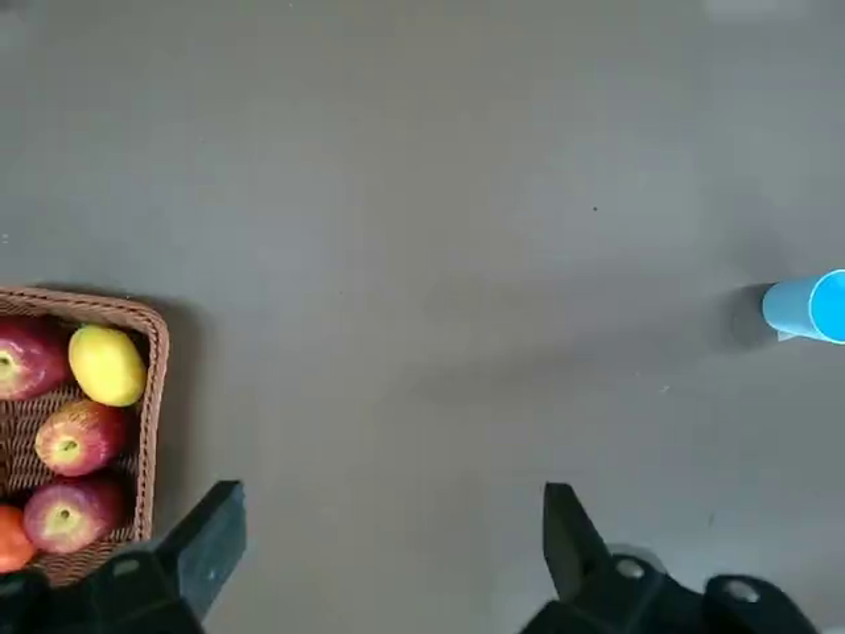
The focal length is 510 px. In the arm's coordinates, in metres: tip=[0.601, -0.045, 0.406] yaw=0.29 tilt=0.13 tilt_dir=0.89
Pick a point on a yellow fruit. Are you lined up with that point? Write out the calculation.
Yellow fruit: pixel (107, 363)
Going straight down, the gripper lands at: (383, 350)
Error right in the image ≈ -0.265 m
Error up in the image ≈ -0.004 m
Image right, in the arm's axes = (cos(yaw), sin(yaw)) = (cos(0.29), sin(0.29)) = (0.958, 0.286)
Image up, in the arm's axes = (-sin(yaw), cos(yaw)) = (-0.286, 0.958)
Move = error right * image right + error up * image up = -0.265 * (0.958, 0.286) + (-0.004) * (-0.286, 0.958) = (-0.253, -0.080) m
New position = tip + move = (0.601, -0.045) + (-0.253, -0.080) = (0.348, -0.125) m
Length of the move = sqrt((-0.253)^2 + (-0.080)^2) = 0.265 m
Lined up (within 0.02 m)? 0.265 >= 0.02, so no
